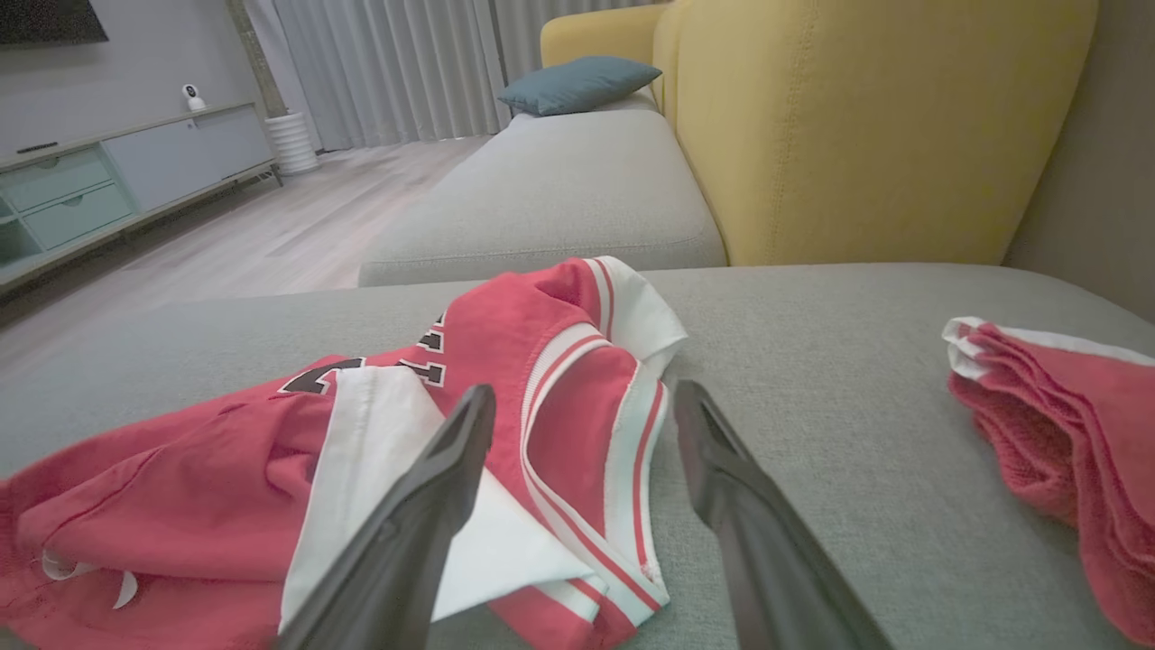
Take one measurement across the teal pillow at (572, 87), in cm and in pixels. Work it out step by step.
Real size ≈ 52.2 cm
Opposite edges: (510, 106), (649, 65)
Size in pixels = sqrt((649 - 510)^2 + (106 - 65)^2) = 145 px
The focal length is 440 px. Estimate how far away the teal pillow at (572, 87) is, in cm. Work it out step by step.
Depth = focal length * real size / size in pixels = 440 * 52.2 / 145 = 158.4 cm
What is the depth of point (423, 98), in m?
3.403
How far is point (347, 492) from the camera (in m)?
0.191
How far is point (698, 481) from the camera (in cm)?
8.7
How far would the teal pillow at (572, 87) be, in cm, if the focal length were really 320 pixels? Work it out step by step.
Depth = focal length * real size / size in pixels = 320 * 52.2 / 145 = 115.2 cm
